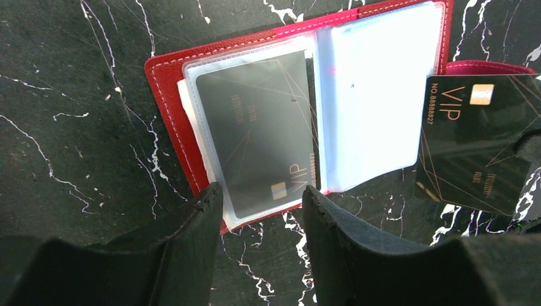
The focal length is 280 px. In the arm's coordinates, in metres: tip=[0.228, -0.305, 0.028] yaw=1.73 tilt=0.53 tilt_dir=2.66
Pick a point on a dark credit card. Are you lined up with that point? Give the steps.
Dark credit card: at (481, 111)
Going straight down, the gripper lands at: (259, 186)
Offset right in the image ≈ 0.115 m
Offset up in the image ≈ 0.039 m
Image right, in the arm's axes = (cos(yaw), sin(yaw)) = (cos(1.73), sin(1.73)) = (-0.159, 0.987)
Image up, in the arm's axes = (-sin(yaw), cos(yaw)) = (-0.987, -0.159)
Move = offset right × image right + offset up × image up = 0.115 × (-0.159, 0.987) + 0.039 × (-0.987, -0.159) = (-0.057, 0.107) m
Target = tip + move = (0.228, -0.305) + (-0.057, 0.107) = (0.171, -0.198) m
Distance to move = √((-0.057)² + 0.107²) = 0.121 m
Lined up (within 0.02 m)? 0.121 ≥ 0.02, so no
